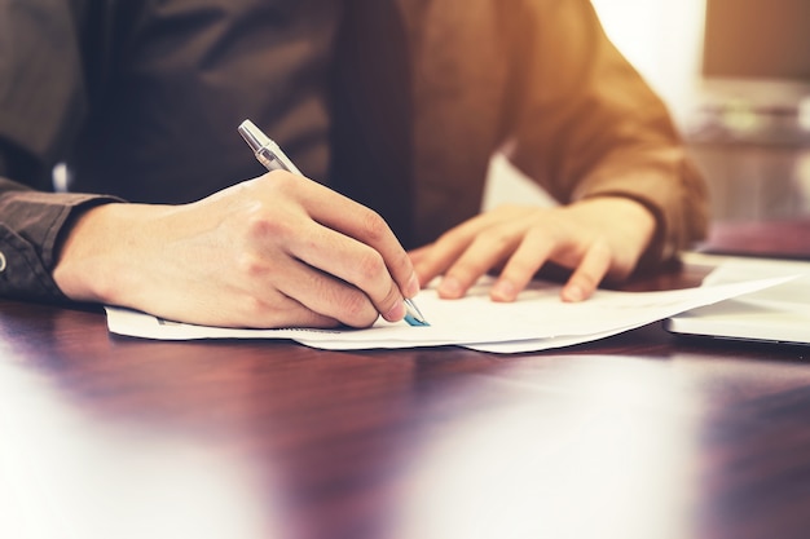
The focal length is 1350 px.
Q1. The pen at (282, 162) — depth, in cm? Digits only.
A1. 59.0

